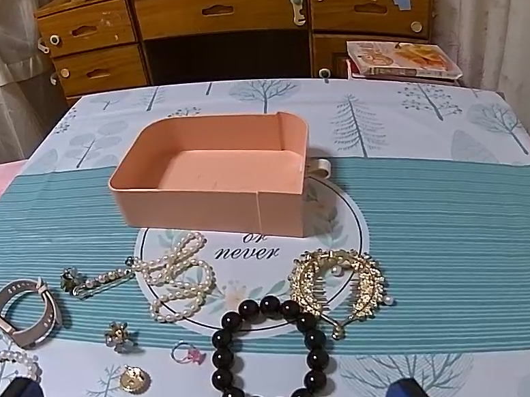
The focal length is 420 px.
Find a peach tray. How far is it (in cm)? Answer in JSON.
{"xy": [203, 171], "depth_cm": 43.3}
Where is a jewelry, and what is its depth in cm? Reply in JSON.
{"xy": [305, 279], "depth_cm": 31.3}
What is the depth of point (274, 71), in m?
1.351
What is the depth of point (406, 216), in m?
0.347
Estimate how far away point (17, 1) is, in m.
1.096
